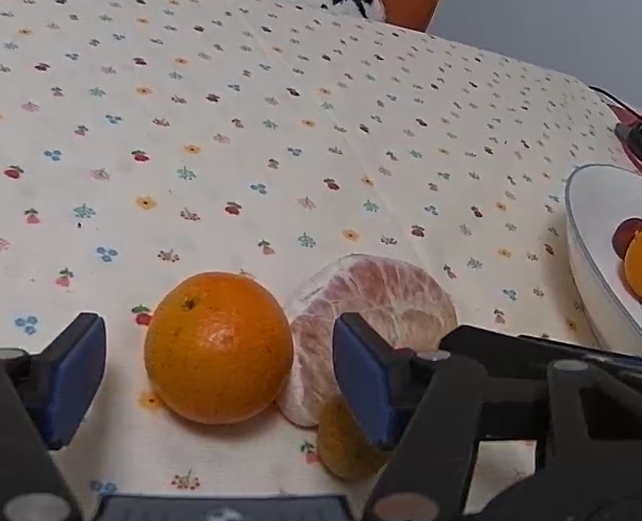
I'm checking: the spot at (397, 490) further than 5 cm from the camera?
Yes.

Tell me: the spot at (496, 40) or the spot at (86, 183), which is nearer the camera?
The spot at (86, 183) is in front.

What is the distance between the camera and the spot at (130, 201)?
23.5 cm from the camera.

